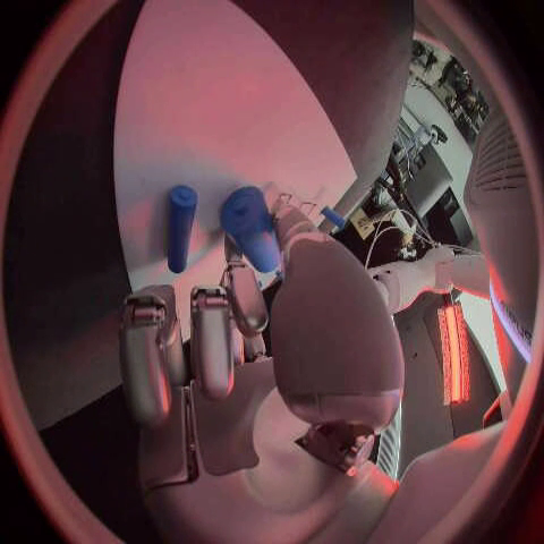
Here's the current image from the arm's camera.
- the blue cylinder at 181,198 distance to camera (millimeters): 64
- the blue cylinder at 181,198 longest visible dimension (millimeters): 46
